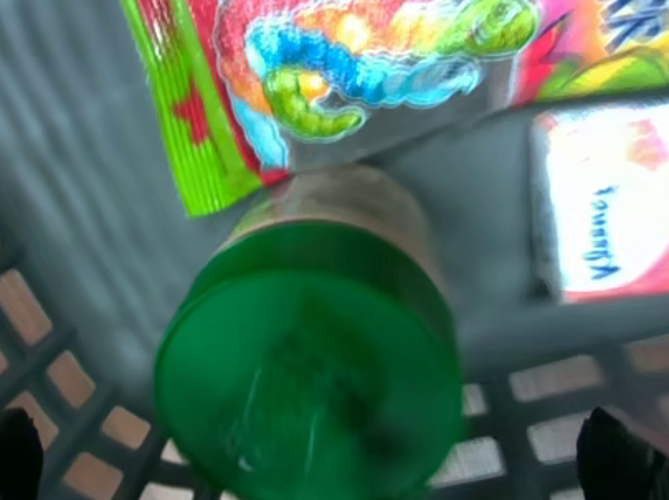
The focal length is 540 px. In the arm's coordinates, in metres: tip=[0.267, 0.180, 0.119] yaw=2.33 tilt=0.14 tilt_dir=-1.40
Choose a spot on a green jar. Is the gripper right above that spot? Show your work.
Green jar: pixel (308, 368)
Where the gripper would land: (318, 391)
Error right in the picture: about -0.002 m
Error up in the picture: about 0.005 m
Picture right, in the arm's axes = (cos(yaw), sin(yaw)) = (cos(2.33), sin(2.33)) = (-0.688, 0.725)
Picture up, in the arm's axes = (-sin(yaw), cos(yaw)) = (-0.725, -0.688)
Move = error right * picture right + error up * picture up = -0.002 * (-0.688, 0.725) + 0.005 * (-0.725, -0.688) = (-0.002, -0.005) m
Target = tip + move = (0.267, 0.180) + (-0.002, -0.005) = (0.265, 0.175) m
Length of the move = sqrt((-0.002)^2 + (-0.005)^2) = 0.005 m
Lined up (within 0.02 m)? 0.005 < 0.02, so yes
